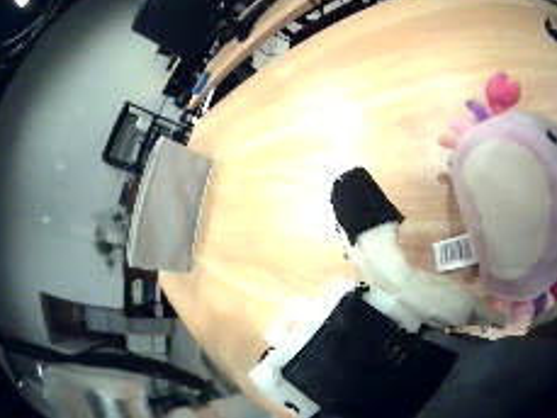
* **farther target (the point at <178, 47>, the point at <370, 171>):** point at <178, 47>
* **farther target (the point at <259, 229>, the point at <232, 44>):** point at <232, 44>
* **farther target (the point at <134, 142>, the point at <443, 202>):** point at <134, 142>
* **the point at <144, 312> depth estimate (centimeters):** 208
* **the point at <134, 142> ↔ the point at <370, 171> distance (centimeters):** 309
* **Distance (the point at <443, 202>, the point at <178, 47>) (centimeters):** 104
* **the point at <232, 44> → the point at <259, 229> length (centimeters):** 77
